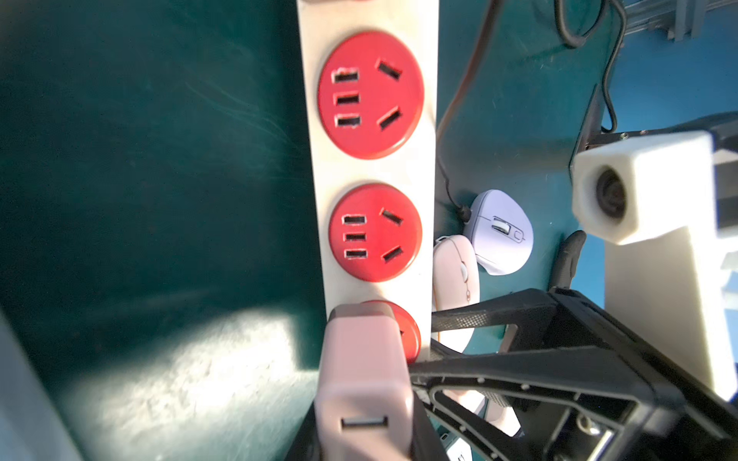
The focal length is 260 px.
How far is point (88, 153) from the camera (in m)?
0.075
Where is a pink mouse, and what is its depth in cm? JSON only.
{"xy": [454, 271], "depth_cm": 18.9}
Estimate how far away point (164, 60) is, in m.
0.082
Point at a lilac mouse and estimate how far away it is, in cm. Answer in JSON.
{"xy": [498, 231], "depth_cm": 22.2}
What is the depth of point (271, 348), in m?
0.125
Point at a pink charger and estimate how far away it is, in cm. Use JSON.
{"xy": [365, 383], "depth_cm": 6.4}
